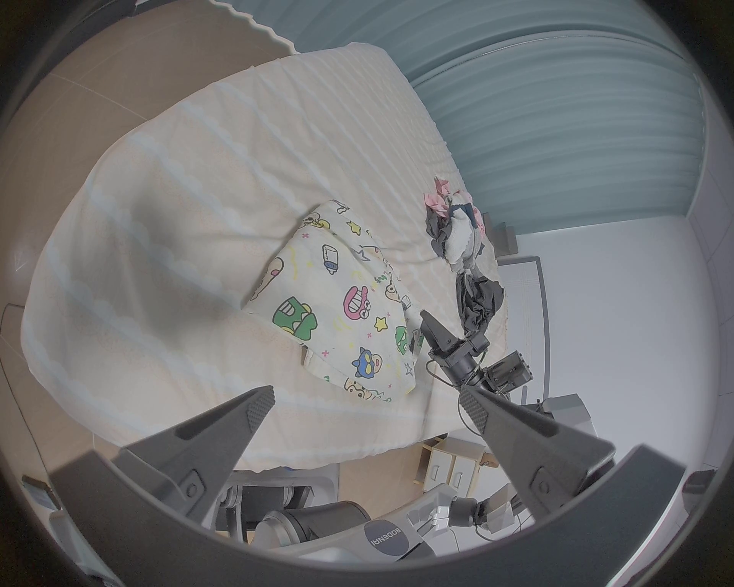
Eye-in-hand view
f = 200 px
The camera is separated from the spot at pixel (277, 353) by 21 centimeters.
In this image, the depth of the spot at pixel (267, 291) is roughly 19 centimeters.
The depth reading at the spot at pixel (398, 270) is 41 centimeters.
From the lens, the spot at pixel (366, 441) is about 31 centimeters away.
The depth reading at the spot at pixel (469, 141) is 109 centimeters.
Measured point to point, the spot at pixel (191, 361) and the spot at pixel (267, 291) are 10 centimeters apart.
